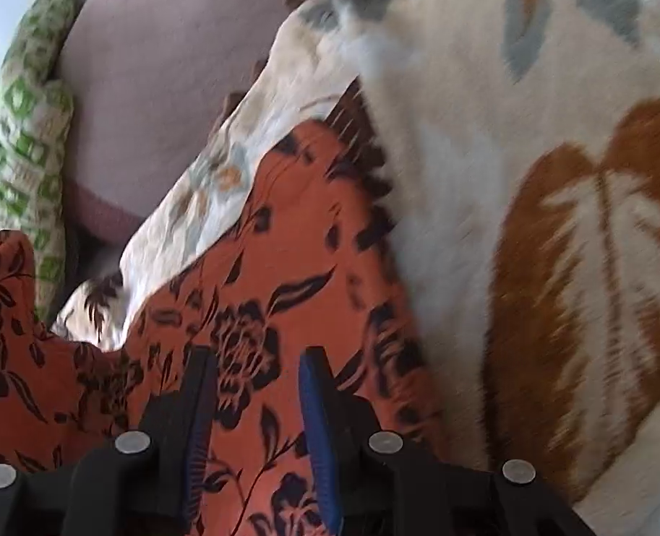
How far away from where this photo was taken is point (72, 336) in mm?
504

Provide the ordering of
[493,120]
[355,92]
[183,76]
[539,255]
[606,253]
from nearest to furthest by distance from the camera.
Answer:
[606,253] < [539,255] < [493,120] < [355,92] < [183,76]

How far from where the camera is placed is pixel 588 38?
0.160 metres

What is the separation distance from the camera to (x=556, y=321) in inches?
5.94

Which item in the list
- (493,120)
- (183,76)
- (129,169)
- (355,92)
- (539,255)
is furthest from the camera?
(129,169)

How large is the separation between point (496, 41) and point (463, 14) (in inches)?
1.47

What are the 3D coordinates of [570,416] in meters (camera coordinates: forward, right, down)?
(0.134, 0.087, 0.052)

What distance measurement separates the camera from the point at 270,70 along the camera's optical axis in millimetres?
363

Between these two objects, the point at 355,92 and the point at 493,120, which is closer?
the point at 493,120

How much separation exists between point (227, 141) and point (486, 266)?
0.949ft

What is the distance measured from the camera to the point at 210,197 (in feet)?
1.285

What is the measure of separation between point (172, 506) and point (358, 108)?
254mm

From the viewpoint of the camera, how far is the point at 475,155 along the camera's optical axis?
0.651ft

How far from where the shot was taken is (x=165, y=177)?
0.498 meters

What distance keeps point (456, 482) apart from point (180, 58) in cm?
46.1

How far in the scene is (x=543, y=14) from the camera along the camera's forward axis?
18.0 cm

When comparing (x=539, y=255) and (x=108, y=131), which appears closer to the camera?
(x=539, y=255)

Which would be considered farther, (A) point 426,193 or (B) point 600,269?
(A) point 426,193

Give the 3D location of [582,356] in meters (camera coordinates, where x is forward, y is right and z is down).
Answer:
(0.139, 0.092, 0.032)

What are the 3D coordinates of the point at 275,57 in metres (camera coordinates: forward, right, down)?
(0.349, -0.042, -0.181)

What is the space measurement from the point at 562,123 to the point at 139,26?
0.423 metres

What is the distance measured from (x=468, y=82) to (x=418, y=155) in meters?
0.049

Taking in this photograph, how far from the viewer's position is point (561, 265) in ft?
0.511
